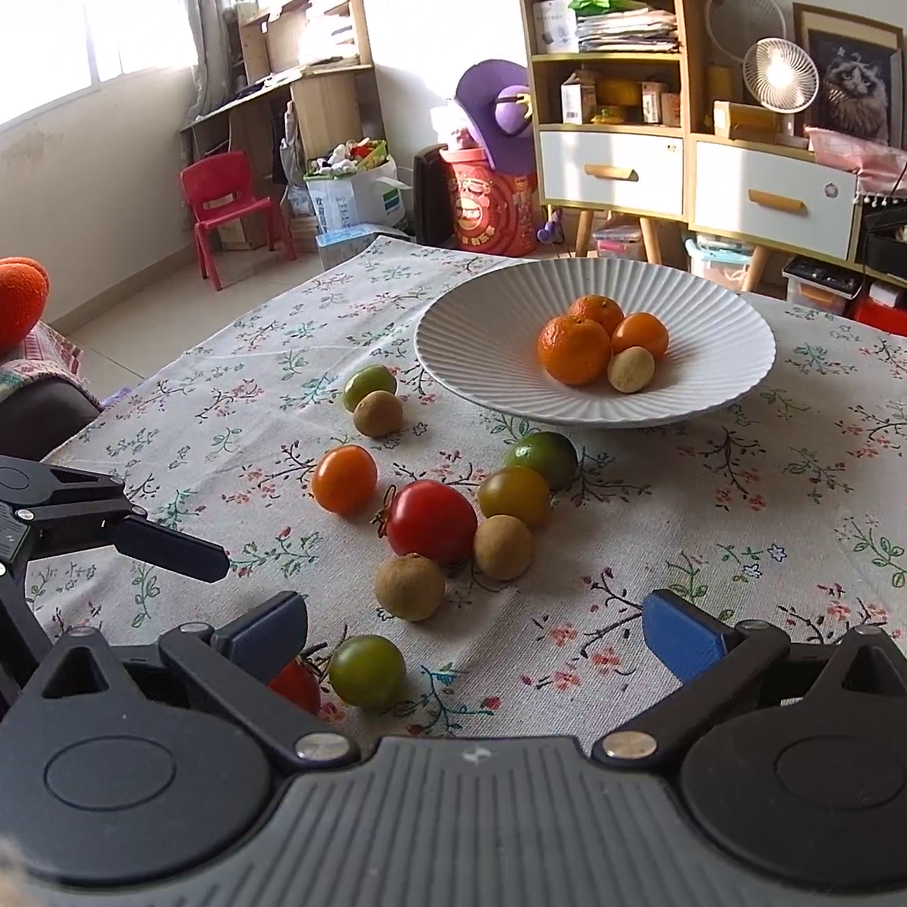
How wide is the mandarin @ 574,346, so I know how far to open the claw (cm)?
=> 4.2 cm
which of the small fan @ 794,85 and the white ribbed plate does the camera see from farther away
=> the small fan
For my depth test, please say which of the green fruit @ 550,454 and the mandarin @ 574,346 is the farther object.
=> the mandarin
